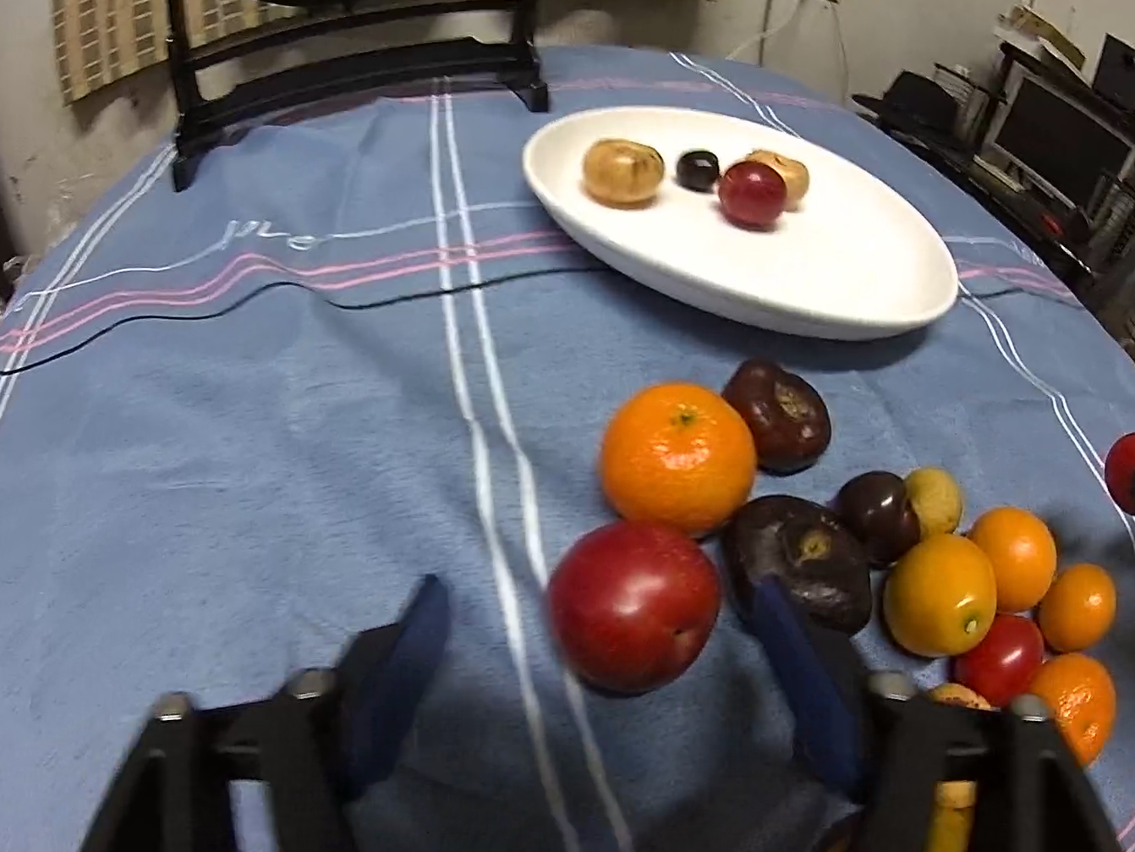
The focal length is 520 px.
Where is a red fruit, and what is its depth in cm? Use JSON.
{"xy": [632, 593], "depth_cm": 11.0}
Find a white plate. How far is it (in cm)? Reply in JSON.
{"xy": [852, 265], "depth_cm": 26.7}
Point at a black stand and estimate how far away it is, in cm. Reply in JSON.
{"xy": [509, 62], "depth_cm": 39.9}
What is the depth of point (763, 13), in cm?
87.3
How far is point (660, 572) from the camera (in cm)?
11.3
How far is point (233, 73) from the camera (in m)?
0.669
